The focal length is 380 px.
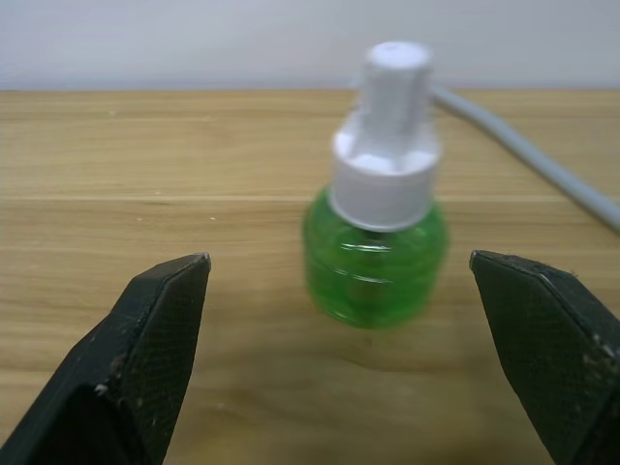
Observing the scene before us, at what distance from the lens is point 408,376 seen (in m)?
0.100

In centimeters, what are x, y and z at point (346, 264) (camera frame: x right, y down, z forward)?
(1.0, 0.9, 10.3)

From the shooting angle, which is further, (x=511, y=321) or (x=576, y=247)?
(x=576, y=247)

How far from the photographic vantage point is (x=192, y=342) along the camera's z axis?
3.30 inches

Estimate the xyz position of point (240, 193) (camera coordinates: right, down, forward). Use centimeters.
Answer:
(-2.8, -1.6, 16.0)

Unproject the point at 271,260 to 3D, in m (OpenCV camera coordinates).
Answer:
(-0.012, 0.010, 0.130)

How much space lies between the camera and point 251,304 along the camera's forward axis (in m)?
0.116

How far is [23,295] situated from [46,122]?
0.134 meters

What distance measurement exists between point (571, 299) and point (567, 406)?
1.8 centimetres

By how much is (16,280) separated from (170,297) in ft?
0.314

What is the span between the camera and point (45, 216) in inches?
6.21

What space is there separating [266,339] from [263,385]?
0.046ft

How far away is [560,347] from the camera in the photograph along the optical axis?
0.066 meters

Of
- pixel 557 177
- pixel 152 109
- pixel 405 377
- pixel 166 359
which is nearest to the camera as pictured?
pixel 166 359

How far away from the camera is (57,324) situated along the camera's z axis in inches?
4.69

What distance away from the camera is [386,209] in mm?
92

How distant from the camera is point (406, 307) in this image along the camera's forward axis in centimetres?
11.0

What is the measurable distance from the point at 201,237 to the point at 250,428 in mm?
75

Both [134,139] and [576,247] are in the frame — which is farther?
[134,139]

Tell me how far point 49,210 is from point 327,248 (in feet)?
0.418

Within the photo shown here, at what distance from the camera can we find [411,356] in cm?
10.5

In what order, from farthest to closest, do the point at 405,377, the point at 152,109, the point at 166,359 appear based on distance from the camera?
1. the point at 152,109
2. the point at 405,377
3. the point at 166,359

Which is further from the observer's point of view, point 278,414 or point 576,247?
point 576,247
